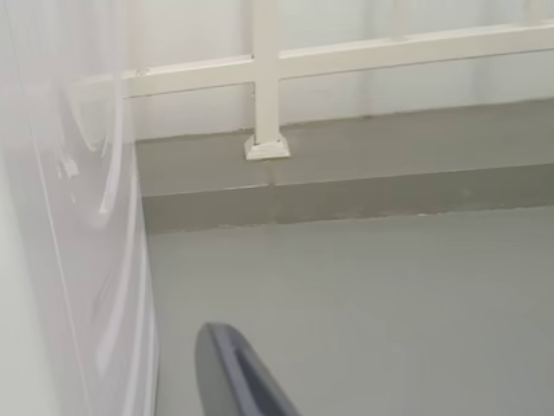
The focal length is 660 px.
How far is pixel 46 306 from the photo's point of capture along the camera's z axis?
292 mm

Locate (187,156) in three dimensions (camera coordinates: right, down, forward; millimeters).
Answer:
(-147, -88, 1135)

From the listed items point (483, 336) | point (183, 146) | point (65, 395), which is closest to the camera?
point (65, 395)

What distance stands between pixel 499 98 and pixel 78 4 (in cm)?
94.2

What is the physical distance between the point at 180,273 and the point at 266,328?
166 mm

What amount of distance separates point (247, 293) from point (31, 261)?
2.132 ft

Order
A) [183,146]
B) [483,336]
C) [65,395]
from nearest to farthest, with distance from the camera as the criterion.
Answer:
1. [65,395]
2. [483,336]
3. [183,146]

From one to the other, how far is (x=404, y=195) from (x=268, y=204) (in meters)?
0.19

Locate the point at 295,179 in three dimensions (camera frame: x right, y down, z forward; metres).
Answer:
(0.024, -0.043, 1.055)

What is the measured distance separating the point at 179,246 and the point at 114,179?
1.694 feet

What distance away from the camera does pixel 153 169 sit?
109.4cm

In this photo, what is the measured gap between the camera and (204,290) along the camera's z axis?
0.92m

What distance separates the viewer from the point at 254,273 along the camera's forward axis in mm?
953

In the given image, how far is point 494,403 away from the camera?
75.6cm

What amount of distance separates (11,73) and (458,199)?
0.89m

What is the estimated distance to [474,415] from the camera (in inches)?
29.08

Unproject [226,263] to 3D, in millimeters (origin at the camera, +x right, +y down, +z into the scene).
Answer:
(-71, 81, 978)

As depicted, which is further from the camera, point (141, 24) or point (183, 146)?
point (183, 146)

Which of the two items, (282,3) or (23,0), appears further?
(282,3)

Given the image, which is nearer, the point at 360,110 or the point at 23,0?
the point at 23,0

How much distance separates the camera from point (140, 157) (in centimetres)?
113.6

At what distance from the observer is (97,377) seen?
1.300 ft

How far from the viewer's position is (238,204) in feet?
3.44
